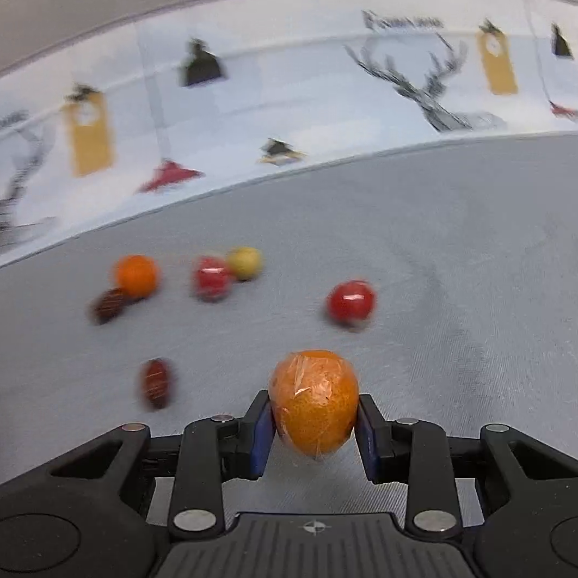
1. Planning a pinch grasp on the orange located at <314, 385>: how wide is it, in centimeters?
Probably around 2.8 centimeters.
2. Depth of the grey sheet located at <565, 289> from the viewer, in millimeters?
It's roughly 257 millimeters from the lens.
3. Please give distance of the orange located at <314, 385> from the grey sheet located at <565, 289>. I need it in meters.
approx 0.227 meters
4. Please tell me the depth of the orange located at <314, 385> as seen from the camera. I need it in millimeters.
Its depth is about 128 millimeters.
